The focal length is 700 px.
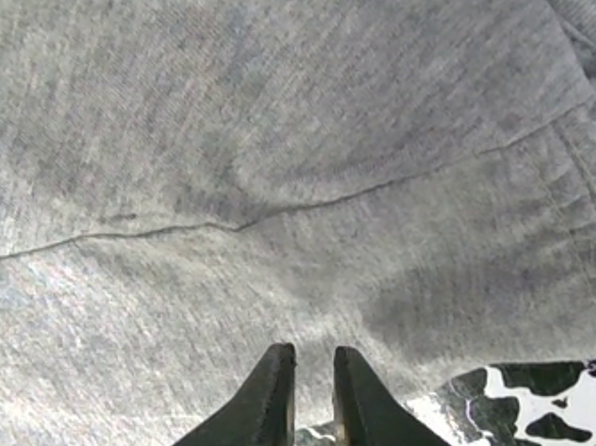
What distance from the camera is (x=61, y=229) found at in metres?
0.149

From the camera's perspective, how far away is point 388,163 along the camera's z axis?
13.2 centimetres

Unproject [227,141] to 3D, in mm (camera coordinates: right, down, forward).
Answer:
(-13, -15, 133)

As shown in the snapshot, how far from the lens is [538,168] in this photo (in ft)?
0.411

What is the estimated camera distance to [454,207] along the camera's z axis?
0.135m

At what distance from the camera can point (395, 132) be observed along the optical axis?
0.128 meters

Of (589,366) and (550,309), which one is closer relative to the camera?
(550,309)

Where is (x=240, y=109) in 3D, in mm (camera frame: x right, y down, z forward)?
(-11, -20, 130)

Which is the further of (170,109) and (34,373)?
(34,373)

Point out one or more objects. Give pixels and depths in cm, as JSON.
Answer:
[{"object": "grey shirt", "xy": [279, 104], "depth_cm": 12.8}]

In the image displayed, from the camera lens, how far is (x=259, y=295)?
0.158 metres

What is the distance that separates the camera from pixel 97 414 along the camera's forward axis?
6.82 inches

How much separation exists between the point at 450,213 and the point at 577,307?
31mm

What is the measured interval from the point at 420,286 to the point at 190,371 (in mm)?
60

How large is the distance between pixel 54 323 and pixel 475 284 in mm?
95

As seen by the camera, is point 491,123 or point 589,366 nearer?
point 491,123

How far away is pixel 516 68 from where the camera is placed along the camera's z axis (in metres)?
0.118

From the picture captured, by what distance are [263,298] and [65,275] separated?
44 mm
